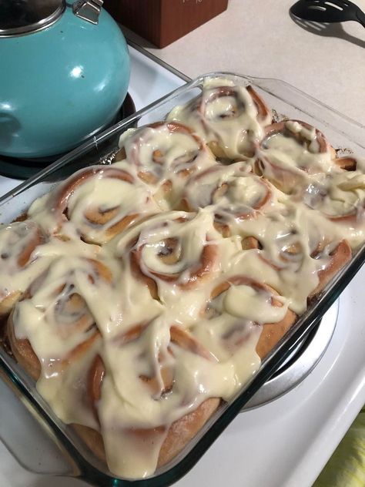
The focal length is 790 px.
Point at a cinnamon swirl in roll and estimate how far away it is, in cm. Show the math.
Location: (95, 204)
Opposite edges: (30, 216), (150, 193)
Apparent size = sqrt((150 - 30)^2 + (216 - 193)^2) = 122 px
True size: about 8.9 cm
Distance = focal length * true size / apparent size = 790 * 8.9 / 122 = 57.6 cm
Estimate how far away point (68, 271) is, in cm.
53.8
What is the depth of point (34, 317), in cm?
51.9
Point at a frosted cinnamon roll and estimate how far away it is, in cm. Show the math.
Location: (149, 396)
Opposite edges: (126, 475), (166, 322)
Apparent size = sqrt((166 - 126)^2 + (475 - 322)^2) = 158 px
True size: about 9.7 cm
Distance = focal length * true size / apparent size = 790 * 9.7 / 158 = 48.5 cm
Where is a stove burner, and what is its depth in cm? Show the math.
Location: (298, 361)
Opposite edges: (244, 410), (338, 303)
Apparent size = sqrt((338 - 244)^2 + (410 - 303)^2) = 142 px
True size: about 10.4 cm
Distance = focal length * true size / apparent size = 790 * 10.4 / 142 = 57.9 cm
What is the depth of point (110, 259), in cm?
55.4
